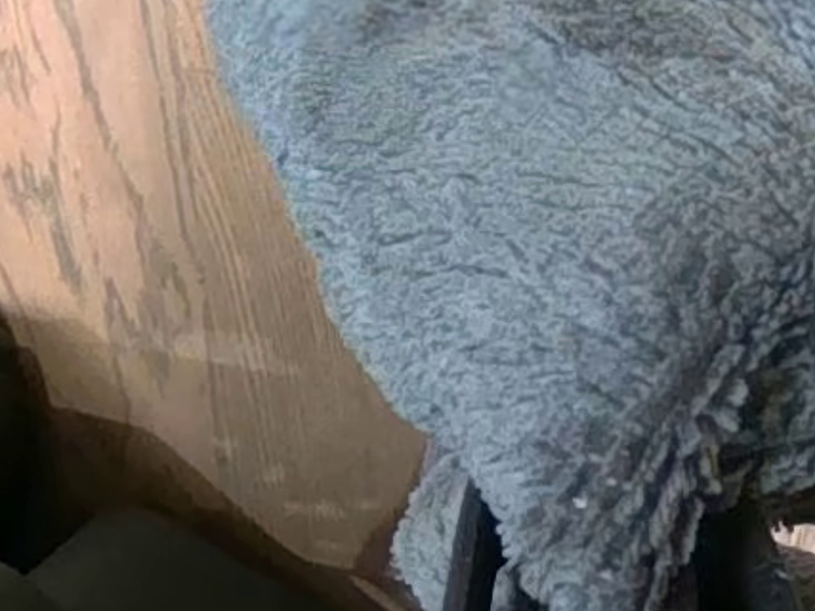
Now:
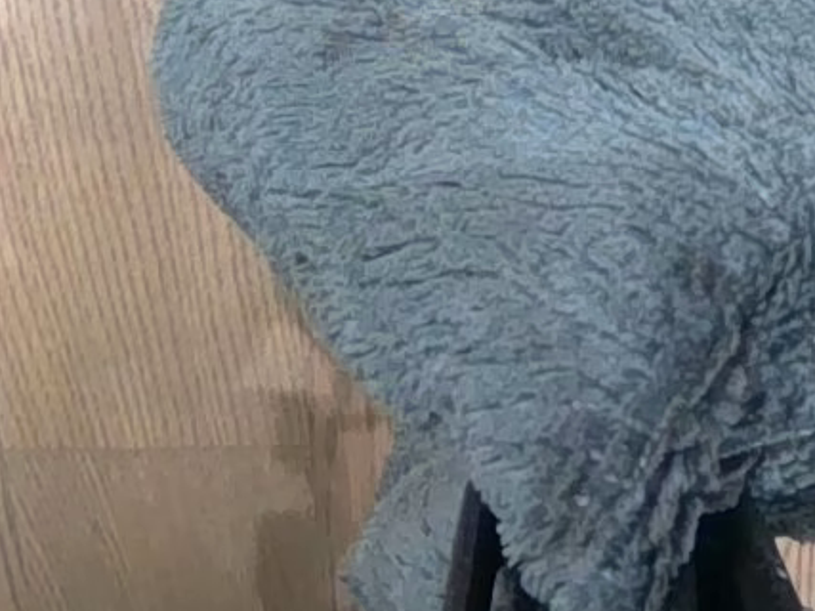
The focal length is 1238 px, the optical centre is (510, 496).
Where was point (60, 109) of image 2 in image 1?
out of view
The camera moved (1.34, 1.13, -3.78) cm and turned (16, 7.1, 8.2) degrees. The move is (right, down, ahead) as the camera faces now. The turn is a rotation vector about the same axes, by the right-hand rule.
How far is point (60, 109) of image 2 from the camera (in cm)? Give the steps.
Match in image 1: out of view, so can't triangulate
Depth ≈ 44.8 cm
